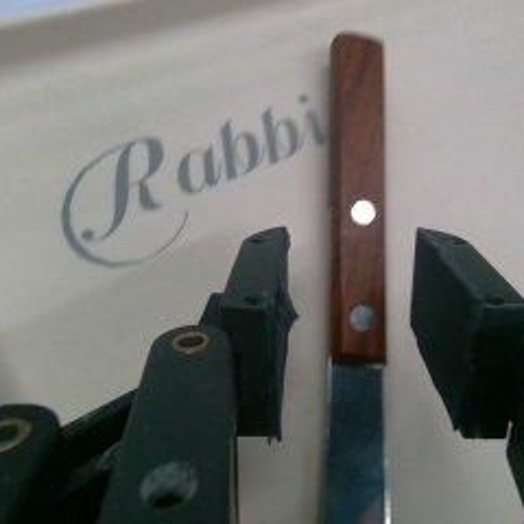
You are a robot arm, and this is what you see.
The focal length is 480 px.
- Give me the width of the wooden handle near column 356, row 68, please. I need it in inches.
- 0.5 inches
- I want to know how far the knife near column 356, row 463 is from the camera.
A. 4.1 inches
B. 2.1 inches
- A
